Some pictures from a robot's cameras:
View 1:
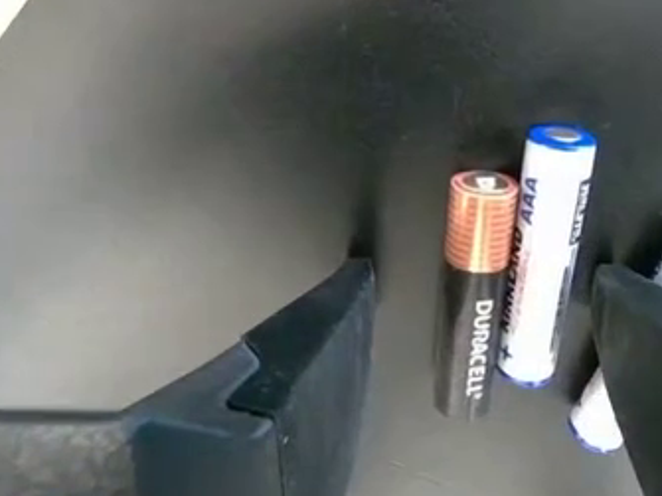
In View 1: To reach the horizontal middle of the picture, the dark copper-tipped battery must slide left.
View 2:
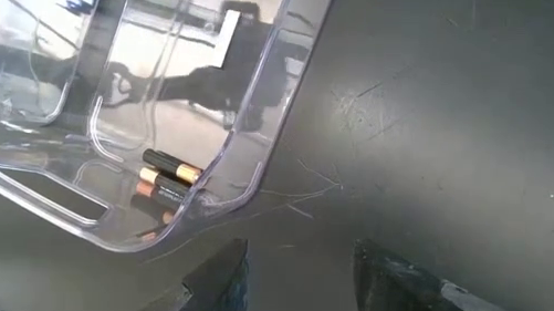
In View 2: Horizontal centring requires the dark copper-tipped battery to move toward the right.
